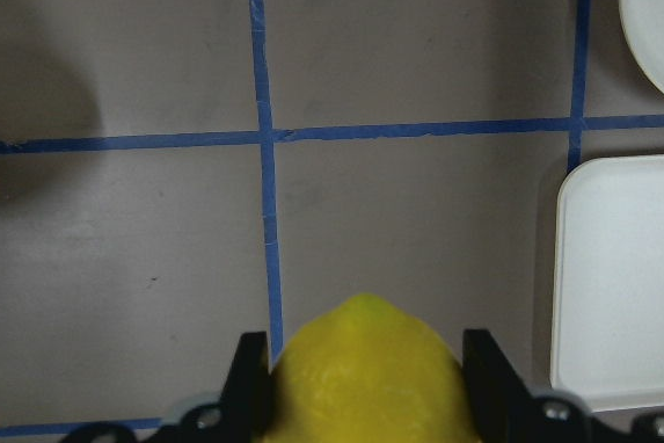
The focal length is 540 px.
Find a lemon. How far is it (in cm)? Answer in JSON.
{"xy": [364, 373], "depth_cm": 13.4}
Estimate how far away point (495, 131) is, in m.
0.41
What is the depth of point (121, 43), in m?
0.38
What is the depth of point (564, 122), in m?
0.41
